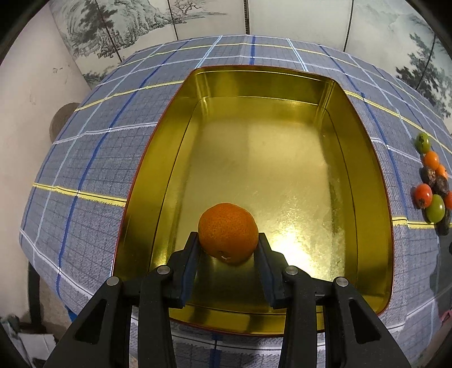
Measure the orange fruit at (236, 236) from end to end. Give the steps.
True size ~ 3.9 cm
Edges: (200, 218), (256, 246)
Size in the image = sqrt((256 - 200)**2 + (246 - 218)**2) = 63 px
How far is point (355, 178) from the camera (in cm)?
12.9
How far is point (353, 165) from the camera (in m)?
0.134
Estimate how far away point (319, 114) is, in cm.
18.5
